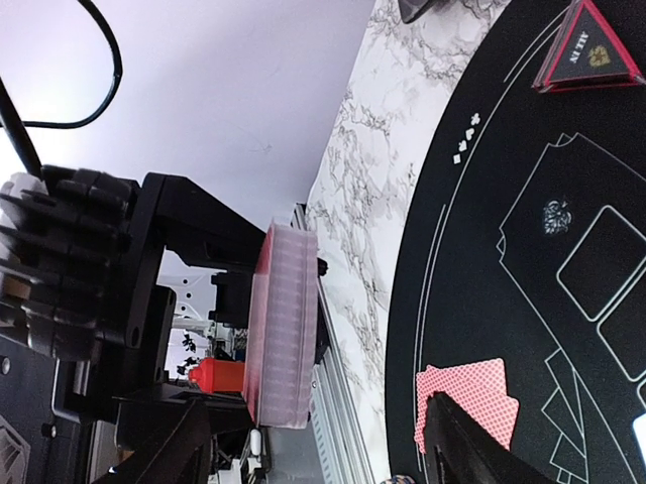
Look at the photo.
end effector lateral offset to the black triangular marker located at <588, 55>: right 13.8 centimetres
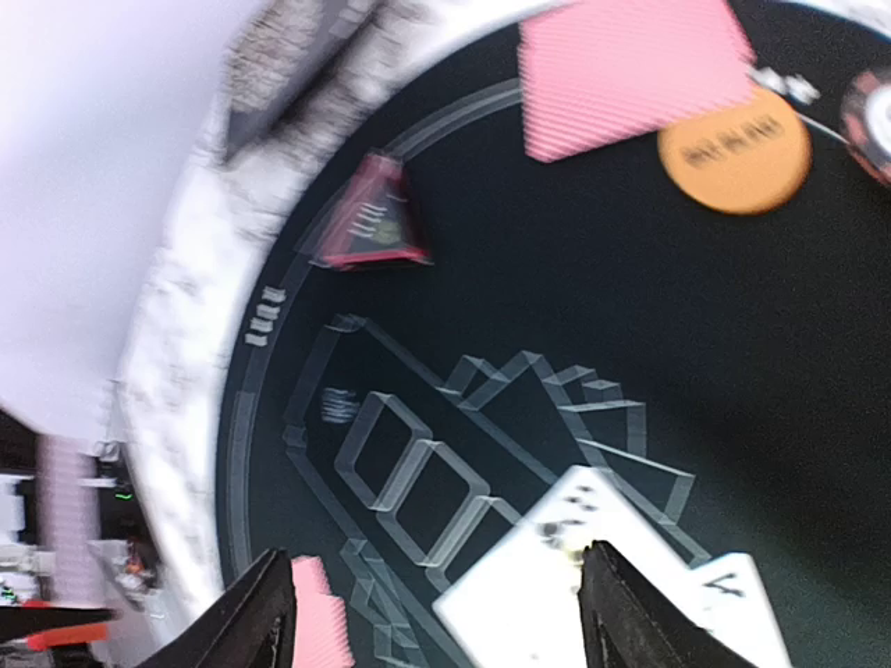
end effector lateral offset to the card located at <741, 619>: right 9.0 centimetres
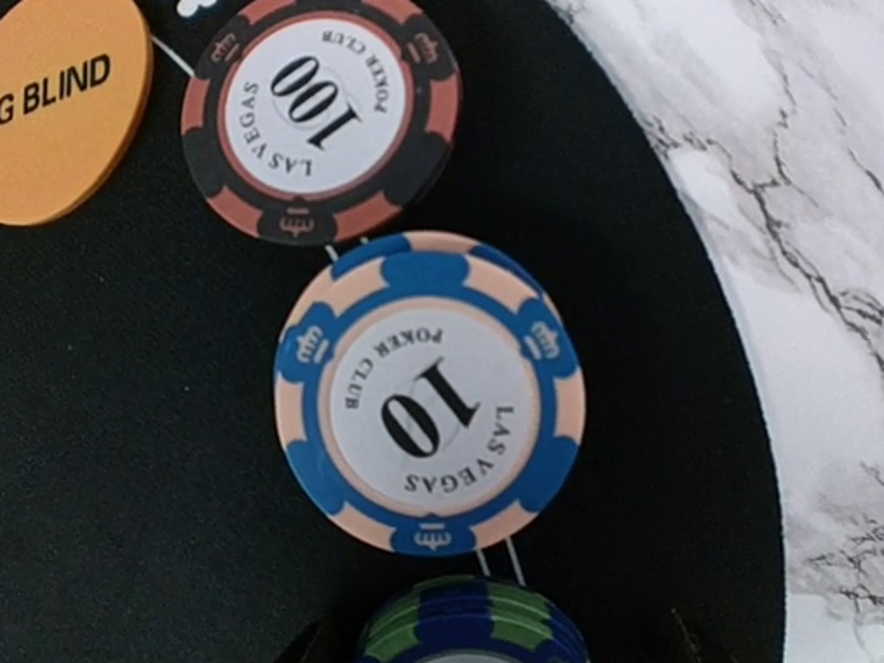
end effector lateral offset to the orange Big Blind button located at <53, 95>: left 8.1 centimetres
